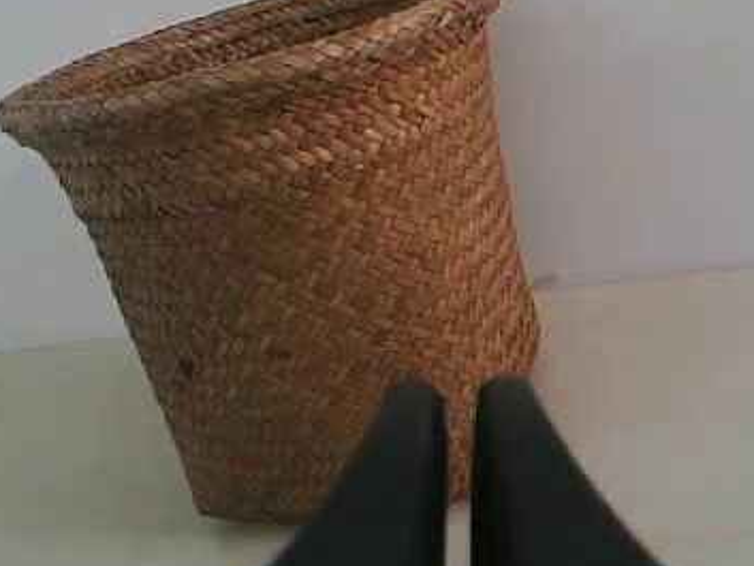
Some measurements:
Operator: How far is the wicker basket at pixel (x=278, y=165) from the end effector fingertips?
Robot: Approx. 33.3 centimeters
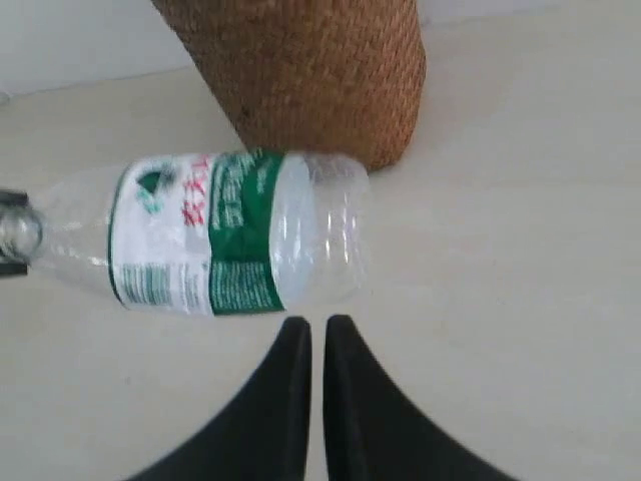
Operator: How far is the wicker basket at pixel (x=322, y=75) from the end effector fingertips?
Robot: Approx. 31.3 centimeters
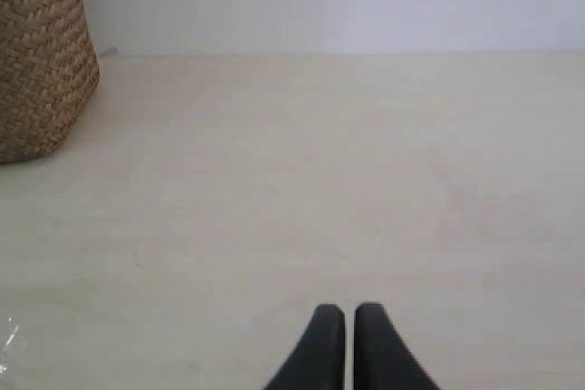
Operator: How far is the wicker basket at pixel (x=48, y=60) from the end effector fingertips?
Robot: Approx. 43.0 centimeters
